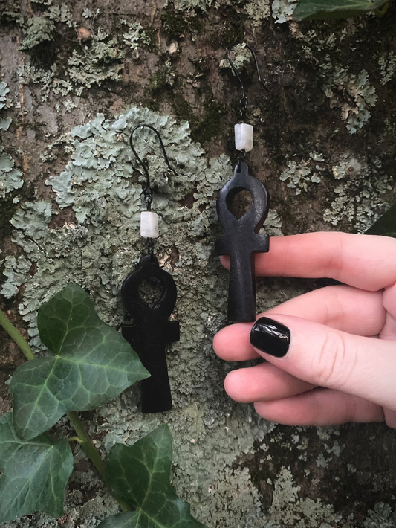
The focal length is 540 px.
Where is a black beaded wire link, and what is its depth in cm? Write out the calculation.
Position in the image: (147, 187)
Edges: (145, 124), (151, 253)
Apparent size = sqrt((151 - 145)**2 + (253 - 124)**2) = 129 px
Physical size ~ 4.8 cm
Distance from the camera = focal length * physical size / apparent size = 540 * 4.8 / 129 = 20.1 cm
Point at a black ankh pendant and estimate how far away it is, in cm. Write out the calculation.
Position in the image: (151, 332)
Edges: (146, 256), (157, 412)
Apparent size = sqrt((157 - 146)**2 + (412 - 256)**2) = 156 px
Physical size ~ 5.7 cm
Distance from the camera = focal length * physical size / apparent size = 540 * 5.7 / 156 = 19.7 cm
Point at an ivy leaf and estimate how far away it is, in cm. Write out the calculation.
Position in the image: (70, 364)
Edges: (21, 437), (102, 321)
Apparent size = sqrt((102 - 21)**2 + (437 - 321)**2) = 141 px
Physical size ~ 4.6 cm
Distance from the camera = focal length * physical size / apparent size = 540 * 4.6 / 141 = 17.6 cm
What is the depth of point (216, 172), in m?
0.206
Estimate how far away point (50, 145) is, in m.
0.194
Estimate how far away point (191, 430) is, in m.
0.210
